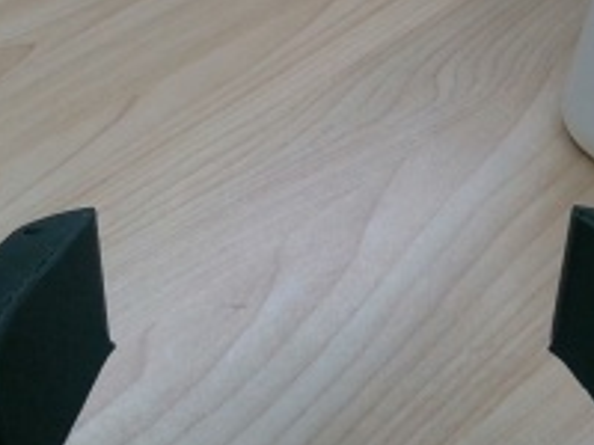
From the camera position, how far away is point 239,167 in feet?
0.785

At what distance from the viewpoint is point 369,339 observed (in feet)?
0.646

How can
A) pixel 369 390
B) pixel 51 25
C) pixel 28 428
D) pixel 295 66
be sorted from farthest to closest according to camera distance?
pixel 51 25
pixel 295 66
pixel 369 390
pixel 28 428

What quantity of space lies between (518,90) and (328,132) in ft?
0.253

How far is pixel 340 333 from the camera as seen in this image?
199mm

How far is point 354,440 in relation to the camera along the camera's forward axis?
0.179m

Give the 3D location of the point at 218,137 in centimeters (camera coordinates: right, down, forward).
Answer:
(-3.0, -3.2, 24.8)

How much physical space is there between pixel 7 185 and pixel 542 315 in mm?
194

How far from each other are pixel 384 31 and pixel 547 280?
132 millimetres

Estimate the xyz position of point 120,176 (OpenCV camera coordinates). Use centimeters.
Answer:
(-6.6, -1.7, 23.9)

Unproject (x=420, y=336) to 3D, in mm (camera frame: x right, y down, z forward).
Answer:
(38, 35, 197)

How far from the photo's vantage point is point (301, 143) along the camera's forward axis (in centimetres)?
24.4

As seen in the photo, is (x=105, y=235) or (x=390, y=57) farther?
(x=390, y=57)

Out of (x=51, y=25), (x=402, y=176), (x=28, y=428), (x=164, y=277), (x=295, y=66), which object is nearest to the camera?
(x=28, y=428)

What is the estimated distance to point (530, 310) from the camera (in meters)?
0.201

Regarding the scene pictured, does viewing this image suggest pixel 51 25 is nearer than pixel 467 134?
No

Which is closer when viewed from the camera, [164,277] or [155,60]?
[164,277]

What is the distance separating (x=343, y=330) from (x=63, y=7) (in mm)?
209

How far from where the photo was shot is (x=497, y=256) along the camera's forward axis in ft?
0.697

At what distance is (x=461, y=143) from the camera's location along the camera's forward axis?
241 millimetres

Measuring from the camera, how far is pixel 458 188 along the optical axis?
22.9cm

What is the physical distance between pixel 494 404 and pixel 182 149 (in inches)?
5.60

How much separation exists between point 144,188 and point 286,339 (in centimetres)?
8.1
